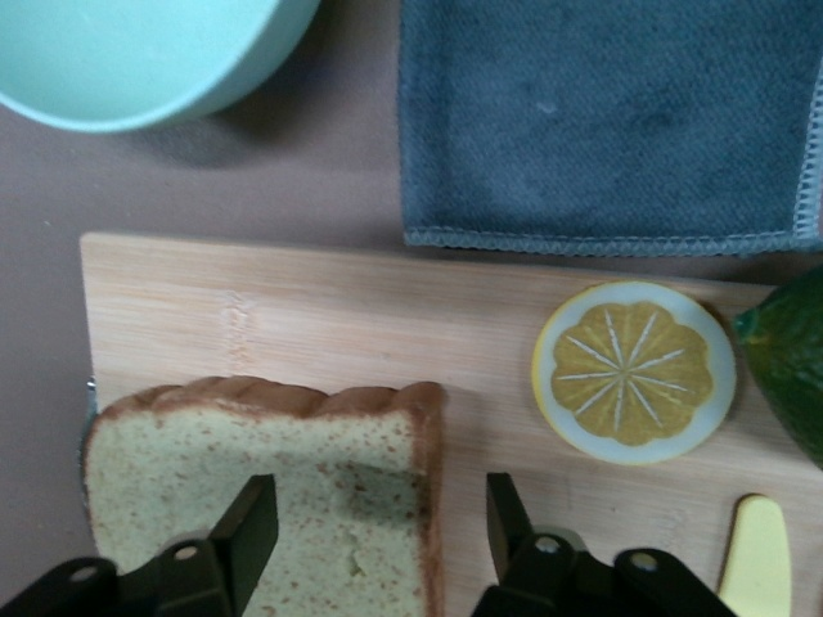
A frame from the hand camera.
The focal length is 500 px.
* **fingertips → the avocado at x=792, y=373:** 5 inches
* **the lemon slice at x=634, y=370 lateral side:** right
